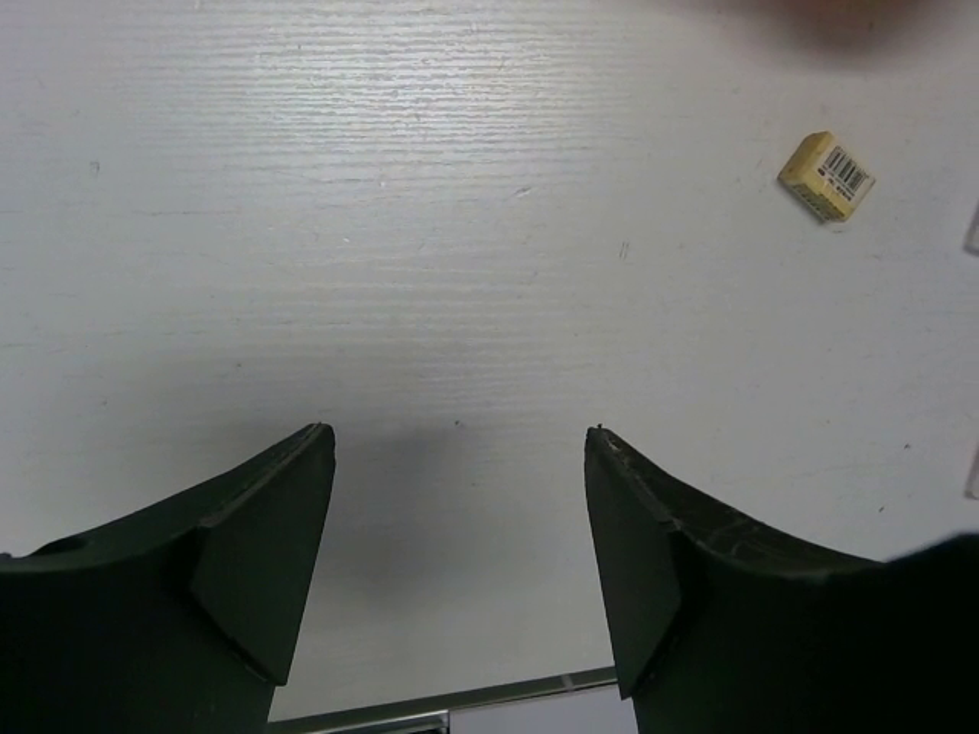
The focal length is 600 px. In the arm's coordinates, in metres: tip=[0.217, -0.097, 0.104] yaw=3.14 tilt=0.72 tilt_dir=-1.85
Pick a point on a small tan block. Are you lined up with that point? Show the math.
Small tan block: at (828, 175)
Spot straight below the gripper: (412, 368)
Offset right in the image: about 0.170 m
Offset up in the image: about 0.076 m
Image right, in the arm's axes = (cos(yaw), sin(yaw)) = (cos(3.14), sin(3.14)) = (-1.000, 0.002)
Image up, in the arm's axes = (-sin(yaw), cos(yaw)) = (-0.002, -1.000)
Move = offset right * image right + offset up * image up = 0.170 * (-1.000, 0.002) + 0.076 * (-0.002, -1.000) = (-0.170, -0.076) m
Goal = tip + move = (0.217, -0.097) + (-0.170, -0.076) = (0.047, -0.173) m
Distance to move = sqrt((-0.170)^2 + (-0.076)^2) = 0.186 m
Lined up (within 0.02 m)? 0.186 >= 0.02, so no
